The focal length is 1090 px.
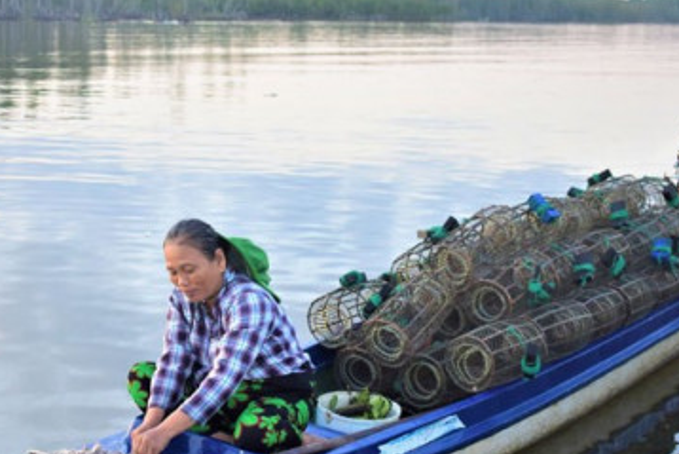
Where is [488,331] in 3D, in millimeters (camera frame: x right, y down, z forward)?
(975, 686, 7207)

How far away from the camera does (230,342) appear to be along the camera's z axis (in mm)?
5617

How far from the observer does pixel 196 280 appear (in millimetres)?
5580

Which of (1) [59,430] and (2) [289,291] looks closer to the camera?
(1) [59,430]

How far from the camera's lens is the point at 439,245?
8.14m

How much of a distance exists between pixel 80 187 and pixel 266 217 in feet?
11.2

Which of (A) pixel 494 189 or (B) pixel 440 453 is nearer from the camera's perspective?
(B) pixel 440 453

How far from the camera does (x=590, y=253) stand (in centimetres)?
885

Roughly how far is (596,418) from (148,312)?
414cm

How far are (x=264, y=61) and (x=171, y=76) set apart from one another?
11803mm

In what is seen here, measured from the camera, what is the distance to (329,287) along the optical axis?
11.0m

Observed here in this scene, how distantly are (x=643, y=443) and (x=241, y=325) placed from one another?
3.68 metres

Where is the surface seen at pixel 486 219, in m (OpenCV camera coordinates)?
(1.13, -0.06, 8.45)

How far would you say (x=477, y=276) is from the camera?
25.9ft

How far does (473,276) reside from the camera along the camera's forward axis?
25.7 feet

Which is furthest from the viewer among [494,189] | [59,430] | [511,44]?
[511,44]

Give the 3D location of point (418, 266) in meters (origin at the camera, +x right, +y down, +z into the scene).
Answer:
(0.59, 0.30, 8.21)

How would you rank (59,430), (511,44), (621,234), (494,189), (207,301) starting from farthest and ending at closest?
(511,44) → (494,189) → (621,234) → (59,430) → (207,301)

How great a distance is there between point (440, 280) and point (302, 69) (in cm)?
3736

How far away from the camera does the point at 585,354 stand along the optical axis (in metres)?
7.92

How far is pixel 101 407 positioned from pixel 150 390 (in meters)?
1.90

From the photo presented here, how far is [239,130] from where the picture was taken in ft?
76.4

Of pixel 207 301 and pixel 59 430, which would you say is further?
pixel 59 430
